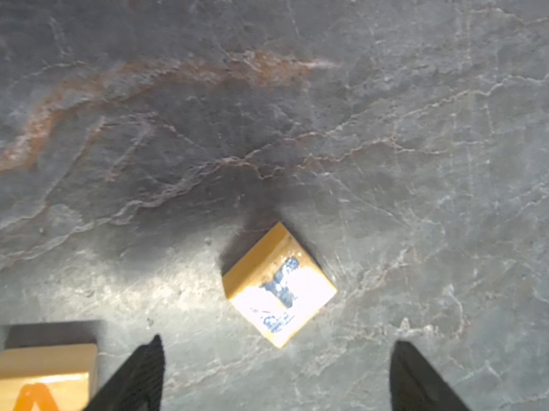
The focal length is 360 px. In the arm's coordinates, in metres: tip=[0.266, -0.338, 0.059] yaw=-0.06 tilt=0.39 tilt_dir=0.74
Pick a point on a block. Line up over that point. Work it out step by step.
Block: at (278, 287)
Where the gripper would land: (243, 304)
Error right in the image ≈ 0.013 m
Error up in the image ≈ 0.004 m
Image right, in the arm's axes = (cos(yaw), sin(yaw)) = (cos(-0.06), sin(-0.06)) = (0.998, -0.060)
Image up, in the arm's axes = (-sin(yaw), cos(yaw)) = (0.060, 0.998)
Move = error right × image right + error up × image up = 0.013 × (0.998, -0.060) + 0.004 × (0.060, 0.998) = (0.013, 0.003) m
Goal = tip + move = (0.266, -0.338) + (0.013, 0.003) = (0.279, -0.335) m
Distance to move = √(0.013² + 0.003²) = 0.013 m
Lined up before moving (within 0.02 m)? 0.013 < 0.02, so yes
